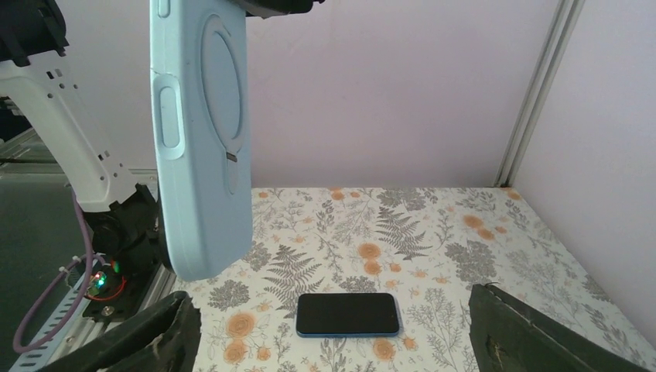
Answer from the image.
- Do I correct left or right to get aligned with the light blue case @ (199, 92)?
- Left
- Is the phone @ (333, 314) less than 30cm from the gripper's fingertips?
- No
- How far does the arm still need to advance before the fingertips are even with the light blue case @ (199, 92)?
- 4.0cm
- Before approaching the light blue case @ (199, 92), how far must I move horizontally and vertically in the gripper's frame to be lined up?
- 4.6cm left, then 5.3cm up
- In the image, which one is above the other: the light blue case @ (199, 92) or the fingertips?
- The light blue case @ (199, 92)
